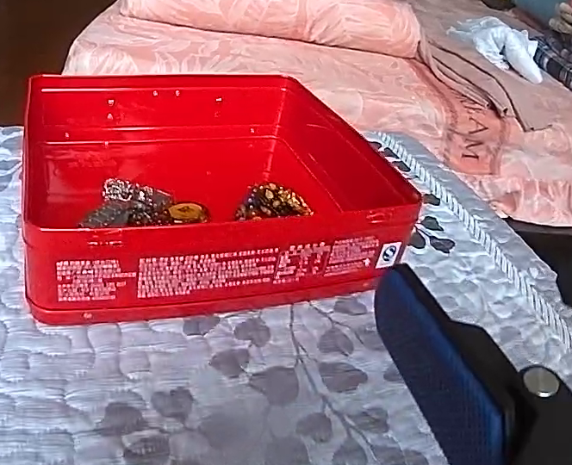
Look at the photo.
1. Compute the depth of the red open tin box @ column 207, row 271 in camera coordinates.
11.5 inches
2. Compute the depth of point column 239, row 119 in camera coordinates.
19.6 inches
3. Compute the depth of point column 556, row 122 in camera coordinates.
38.3 inches
4. Compute the depth of point column 293, row 102 in camera coordinates.
19.2 inches
